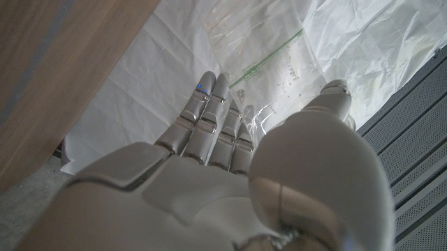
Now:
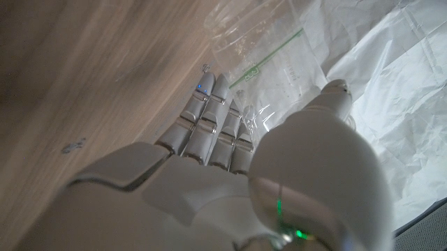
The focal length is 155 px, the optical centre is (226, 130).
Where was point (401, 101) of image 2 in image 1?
[329, 46]
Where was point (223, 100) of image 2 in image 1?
moved
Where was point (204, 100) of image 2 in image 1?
moved
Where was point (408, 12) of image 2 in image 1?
out of view
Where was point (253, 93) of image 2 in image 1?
moved
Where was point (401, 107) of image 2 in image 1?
[329, 52]
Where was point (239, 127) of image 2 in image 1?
moved
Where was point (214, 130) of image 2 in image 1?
moved
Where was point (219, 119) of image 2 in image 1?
moved
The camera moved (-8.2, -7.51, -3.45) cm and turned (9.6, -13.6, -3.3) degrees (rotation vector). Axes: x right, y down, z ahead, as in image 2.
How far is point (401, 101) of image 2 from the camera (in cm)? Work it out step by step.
In image 1: (329, 46)
Lens distortion: small, but non-square pixels can throw off triangulation
Depth by eye ≈ 53.2 cm
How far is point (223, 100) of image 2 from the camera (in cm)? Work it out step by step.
In image 1: it moved, so can't triangulate
Depth by eye ≈ 13.7 cm
